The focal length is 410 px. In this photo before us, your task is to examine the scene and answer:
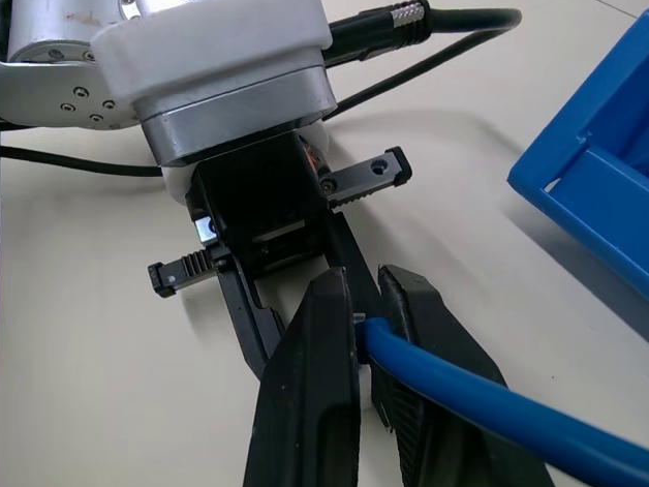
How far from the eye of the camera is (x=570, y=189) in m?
0.141

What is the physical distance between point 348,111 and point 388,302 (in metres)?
0.163

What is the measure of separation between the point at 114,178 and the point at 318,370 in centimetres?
19.7

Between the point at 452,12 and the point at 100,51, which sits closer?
the point at 100,51

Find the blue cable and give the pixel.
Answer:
(491, 403)

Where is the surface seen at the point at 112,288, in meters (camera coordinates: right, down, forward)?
(-0.097, 0.021, 0.185)

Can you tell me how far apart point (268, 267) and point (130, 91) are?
9.4 centimetres

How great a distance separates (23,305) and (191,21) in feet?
0.568

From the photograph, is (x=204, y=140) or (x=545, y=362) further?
(x=545, y=362)

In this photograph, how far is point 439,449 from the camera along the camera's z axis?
62 mm

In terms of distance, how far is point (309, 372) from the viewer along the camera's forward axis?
2.44 inches

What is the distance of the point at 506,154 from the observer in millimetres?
204

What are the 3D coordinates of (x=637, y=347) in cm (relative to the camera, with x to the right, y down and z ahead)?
(11.9, 4.0, 15.4)

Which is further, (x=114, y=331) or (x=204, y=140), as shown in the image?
(x=114, y=331)

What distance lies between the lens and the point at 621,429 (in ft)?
0.465

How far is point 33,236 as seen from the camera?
205mm

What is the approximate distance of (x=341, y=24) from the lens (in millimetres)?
99

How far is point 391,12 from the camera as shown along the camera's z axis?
0.103 metres
